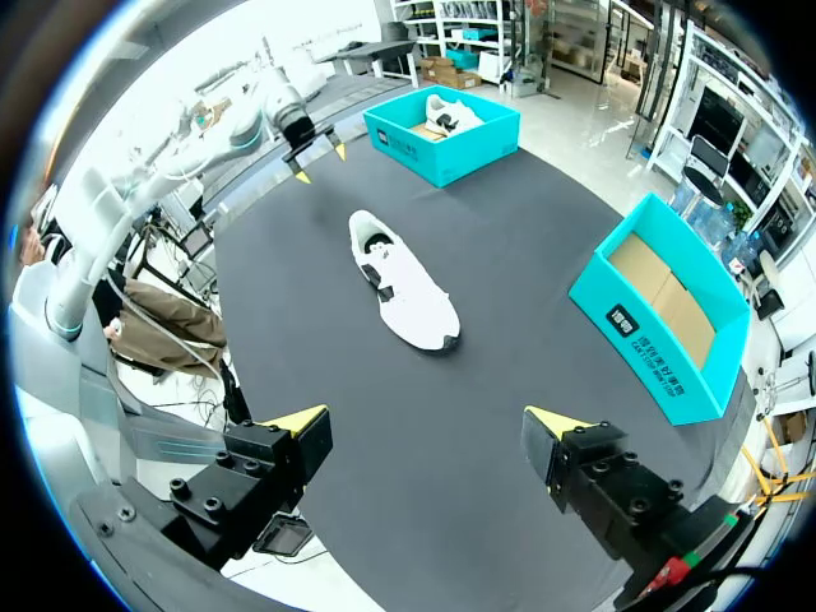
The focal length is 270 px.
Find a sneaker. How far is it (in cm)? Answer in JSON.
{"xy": [402, 287], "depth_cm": 44.4}
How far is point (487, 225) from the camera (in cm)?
55.6
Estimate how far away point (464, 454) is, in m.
0.383
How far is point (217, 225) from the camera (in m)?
0.758
